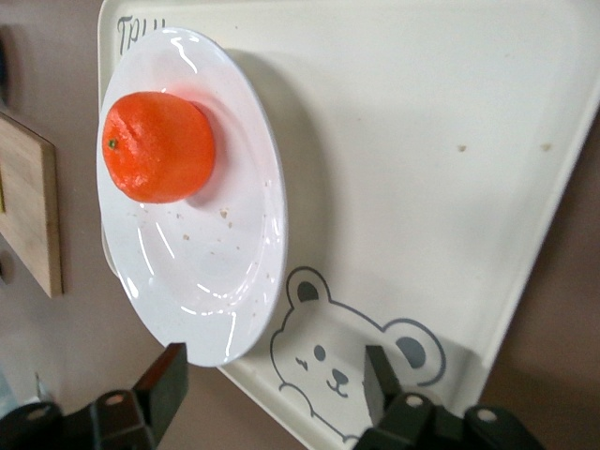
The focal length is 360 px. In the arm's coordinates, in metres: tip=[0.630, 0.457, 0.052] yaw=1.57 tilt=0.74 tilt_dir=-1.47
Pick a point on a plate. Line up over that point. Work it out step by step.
Plate: at (199, 260)
Spot straight below the gripper: (346, 319)
Offset right in the picture ~ -0.127 m
Offset up in the picture ~ 0.015 m
Picture right, in the arm's axes = (cos(yaw), sin(yaw)) = (cos(1.57), sin(1.57)) = (0.001, 1.000)
Picture up, in the arm's axes = (-sin(yaw), cos(yaw)) = (-1.000, 0.001)
Move = offset right * picture right + offset up * picture up = -0.127 * (0.001, 1.000) + 0.015 * (-1.000, 0.001) = (-0.015, -0.127) m
New position = tip + move = (0.630, 0.457) + (-0.015, -0.127) = (0.615, 0.330) m
Distance to move = sqrt((-0.015)**2 + (-0.127)**2) = 0.128 m
Lined up to begin with (within 0.02 m)? 0.128 >= 0.02, so no
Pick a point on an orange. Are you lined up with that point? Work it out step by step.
Orange: at (157, 136)
Spot straight below the gripper: (346, 319)
Offset right in the picture ~ -0.096 m
Offset up in the picture ~ 0.103 m
Picture right, in the arm's axes = (cos(yaw), sin(yaw)) = (cos(1.57), sin(1.57)) = (0.001, 1.000)
Picture up, in the arm's axes = (-sin(yaw), cos(yaw)) = (-1.000, 0.001)
Move = offset right * picture right + offset up * picture up = -0.096 * (0.001, 1.000) + 0.103 * (-1.000, 0.001) = (-0.103, -0.096) m
New position = tip + move = (0.630, 0.457) + (-0.103, -0.096) = (0.527, 0.361) m
Distance to move = sqrt((-0.103)**2 + (-0.096)**2) = 0.141 m
Lined up (within 0.02 m)? 0.141 >= 0.02, so no
